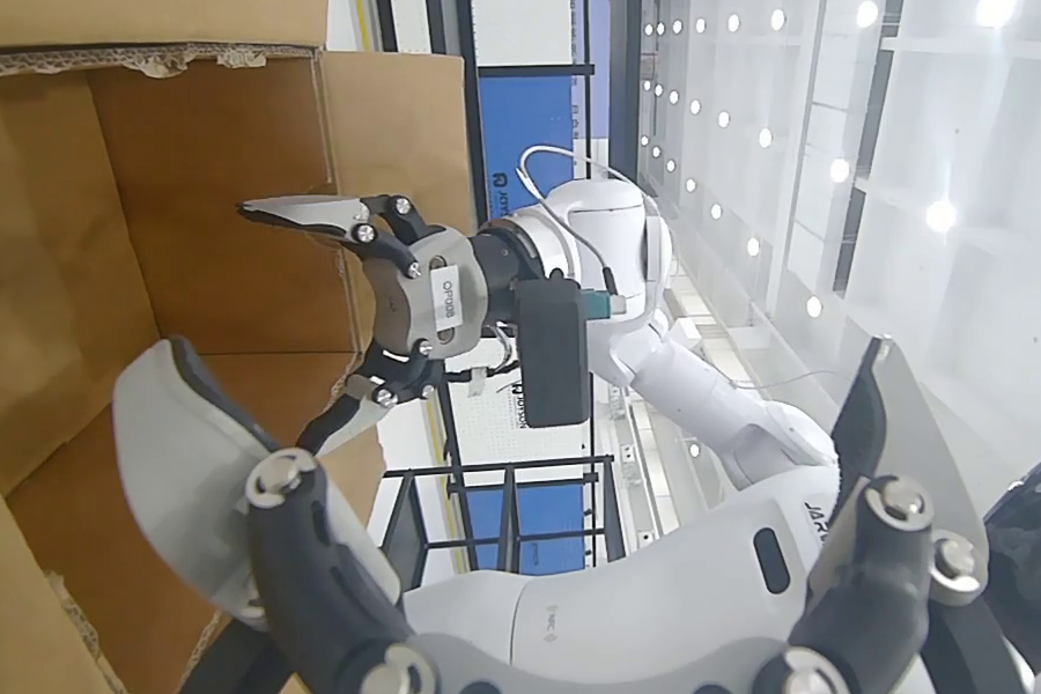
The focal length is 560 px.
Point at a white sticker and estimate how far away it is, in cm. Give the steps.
Pixel: (444, 278)
Endpoints: (443, 267), (450, 327)
Apparent size = √((450 - 443)² + (327 - 267)²) = 60 px
Real size ≈ 3.5 cm
Distance = focal length × real size / apparent size = 560 × 3.5 / 60 = 32.7 cm
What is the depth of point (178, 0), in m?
0.19
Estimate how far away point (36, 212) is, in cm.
30.4
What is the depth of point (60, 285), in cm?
32.4
